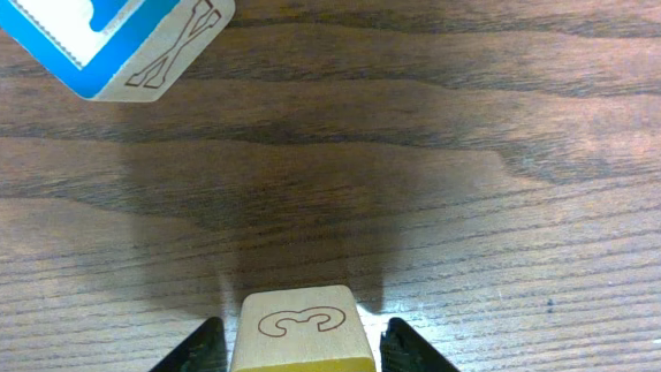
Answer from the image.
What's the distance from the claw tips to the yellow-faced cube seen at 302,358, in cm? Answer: The yellow-faced cube seen at 302,358 is 2.1 cm away.
